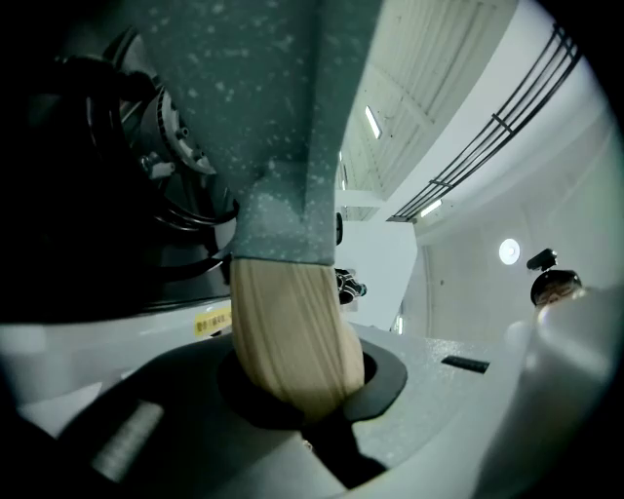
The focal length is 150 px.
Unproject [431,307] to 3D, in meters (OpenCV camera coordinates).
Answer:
(4.808, 2.384, 4.625)

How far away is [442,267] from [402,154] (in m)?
4.560

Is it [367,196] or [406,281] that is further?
[406,281]

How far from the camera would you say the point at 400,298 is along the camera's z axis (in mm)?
3172

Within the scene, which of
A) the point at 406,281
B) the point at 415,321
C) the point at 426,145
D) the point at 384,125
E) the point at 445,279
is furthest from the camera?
the point at 415,321

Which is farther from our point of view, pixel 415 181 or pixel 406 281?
pixel 406 281

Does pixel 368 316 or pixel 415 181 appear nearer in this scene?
pixel 415 181

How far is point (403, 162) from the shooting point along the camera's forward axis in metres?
2.213

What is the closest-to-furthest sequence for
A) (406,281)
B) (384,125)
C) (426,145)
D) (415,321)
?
(426,145)
(384,125)
(406,281)
(415,321)

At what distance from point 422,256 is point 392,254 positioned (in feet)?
11.393

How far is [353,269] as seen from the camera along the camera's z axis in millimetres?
3200

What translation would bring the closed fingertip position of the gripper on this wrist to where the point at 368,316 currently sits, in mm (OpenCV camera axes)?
(1306, 1505, 2914)

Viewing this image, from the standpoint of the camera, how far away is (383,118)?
2469 mm

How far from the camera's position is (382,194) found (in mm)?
2680

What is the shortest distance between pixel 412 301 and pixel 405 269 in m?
3.891

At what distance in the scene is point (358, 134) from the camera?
12.951ft

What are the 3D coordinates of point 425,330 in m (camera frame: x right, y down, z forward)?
(4.763, 3.446, 4.669)

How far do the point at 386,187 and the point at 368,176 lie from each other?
1.286 metres

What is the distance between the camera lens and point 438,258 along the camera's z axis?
4558mm

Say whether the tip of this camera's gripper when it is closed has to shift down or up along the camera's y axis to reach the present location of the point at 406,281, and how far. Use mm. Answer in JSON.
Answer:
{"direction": "down", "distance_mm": 792}

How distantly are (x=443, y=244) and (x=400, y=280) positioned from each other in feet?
9.902

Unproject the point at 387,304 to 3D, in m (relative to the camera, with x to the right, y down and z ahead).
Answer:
(1.837, 1.355, 3.124)

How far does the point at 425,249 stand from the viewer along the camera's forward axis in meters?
5.255

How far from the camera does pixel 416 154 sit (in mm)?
1552

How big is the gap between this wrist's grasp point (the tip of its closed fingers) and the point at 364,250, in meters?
3.447

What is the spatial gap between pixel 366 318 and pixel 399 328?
4.770 metres
